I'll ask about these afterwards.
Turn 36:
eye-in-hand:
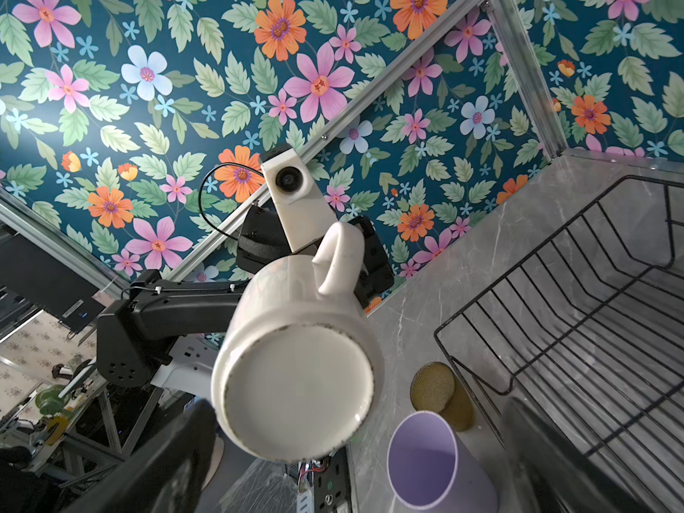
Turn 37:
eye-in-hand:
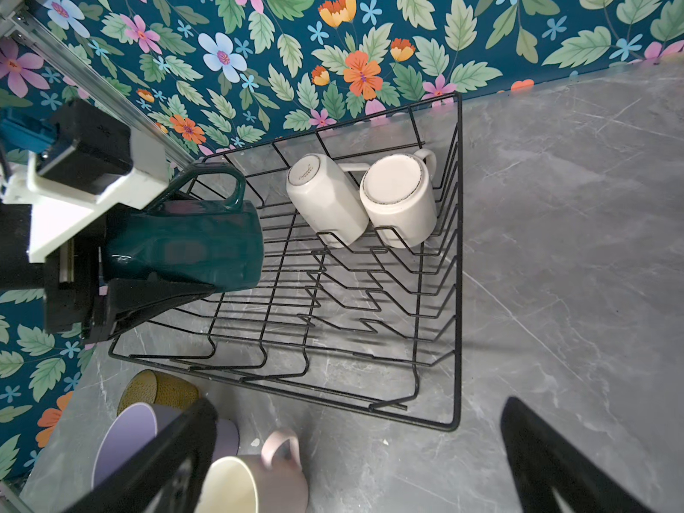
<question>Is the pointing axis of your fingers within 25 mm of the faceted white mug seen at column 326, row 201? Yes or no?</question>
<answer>no</answer>
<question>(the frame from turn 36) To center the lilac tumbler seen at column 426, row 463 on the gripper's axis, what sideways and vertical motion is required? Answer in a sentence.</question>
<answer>You'd go 94 mm right and 290 mm down.</answer>
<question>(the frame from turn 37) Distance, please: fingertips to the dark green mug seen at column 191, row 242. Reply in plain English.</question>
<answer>About 174 mm from the dark green mug seen at column 191, row 242.</answer>
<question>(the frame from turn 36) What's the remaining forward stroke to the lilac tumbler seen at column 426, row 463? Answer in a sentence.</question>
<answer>I'd say 146 mm.</answer>
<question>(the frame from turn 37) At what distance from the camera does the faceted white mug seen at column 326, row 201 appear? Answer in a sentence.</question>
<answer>It's 349 mm away.</answer>
